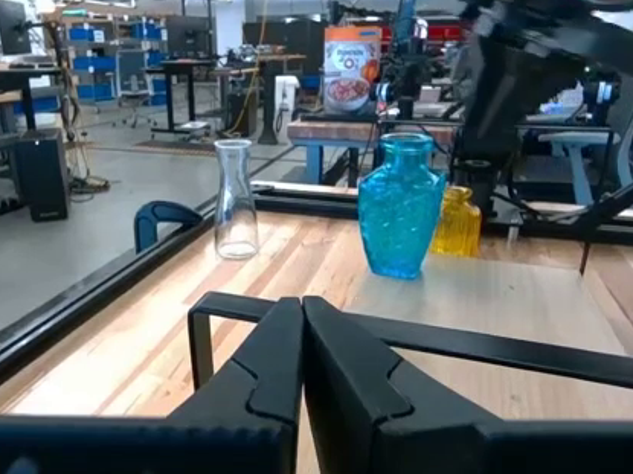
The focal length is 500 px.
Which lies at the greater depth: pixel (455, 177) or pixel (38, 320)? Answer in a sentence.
Seen from the camera, of pixel (455, 177) and pixel (38, 320) the further one is pixel (455, 177).
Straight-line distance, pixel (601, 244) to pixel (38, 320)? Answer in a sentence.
distance from pixel (601, 244) to pixel (38, 320) is roughly 69.5 cm
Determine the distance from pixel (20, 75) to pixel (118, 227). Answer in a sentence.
The Euclidean distance from pixel (20, 75) to pixel (118, 227) measures 166.0 cm.
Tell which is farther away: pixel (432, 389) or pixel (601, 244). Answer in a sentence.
In this photo, of pixel (432, 389) and pixel (601, 244), the more distant one is pixel (601, 244).
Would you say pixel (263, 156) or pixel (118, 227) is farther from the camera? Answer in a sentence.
Between pixel (263, 156) and pixel (118, 227), the greater distance from the camera belongs to pixel (263, 156).
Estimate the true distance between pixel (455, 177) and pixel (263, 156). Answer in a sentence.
Measured in 3D, the distance from pixel (455, 177) to pixel (263, 156) is 461.2 cm.
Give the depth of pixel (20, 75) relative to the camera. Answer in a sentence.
The camera is separated from pixel (20, 75) by 368.0 cm.
